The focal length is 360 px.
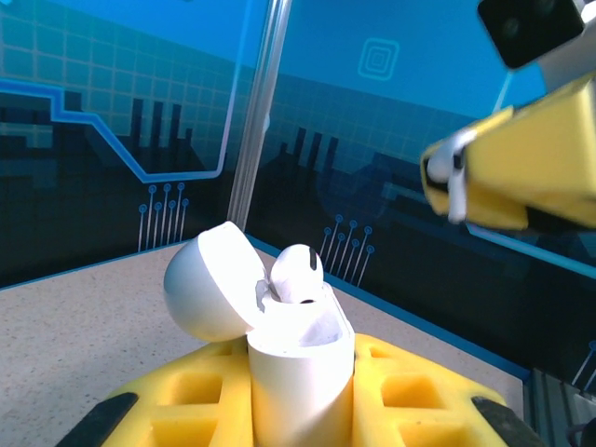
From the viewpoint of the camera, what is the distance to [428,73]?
688mm

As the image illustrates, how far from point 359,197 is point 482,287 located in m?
0.302

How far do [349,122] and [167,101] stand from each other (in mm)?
373

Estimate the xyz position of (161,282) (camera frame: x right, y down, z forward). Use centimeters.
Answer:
(-24.4, 10.7, 64.6)

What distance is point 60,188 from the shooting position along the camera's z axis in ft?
1.881

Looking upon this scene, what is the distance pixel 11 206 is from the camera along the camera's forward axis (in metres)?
0.524

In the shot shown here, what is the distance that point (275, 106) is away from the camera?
2.855 feet

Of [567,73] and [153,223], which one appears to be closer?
[567,73]

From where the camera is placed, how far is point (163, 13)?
0.613 metres

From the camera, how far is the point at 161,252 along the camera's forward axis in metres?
0.750

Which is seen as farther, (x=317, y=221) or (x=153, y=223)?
(x=317, y=221)

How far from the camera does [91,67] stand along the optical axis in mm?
550

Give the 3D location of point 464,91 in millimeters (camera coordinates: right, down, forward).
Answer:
(306, -242, 663)

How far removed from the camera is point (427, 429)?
0.178 ft

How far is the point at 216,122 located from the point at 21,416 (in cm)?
61.9

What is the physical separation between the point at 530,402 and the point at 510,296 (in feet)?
0.594

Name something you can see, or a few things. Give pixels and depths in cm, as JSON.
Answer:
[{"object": "white charging case", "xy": [300, 373], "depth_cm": 6.2}]
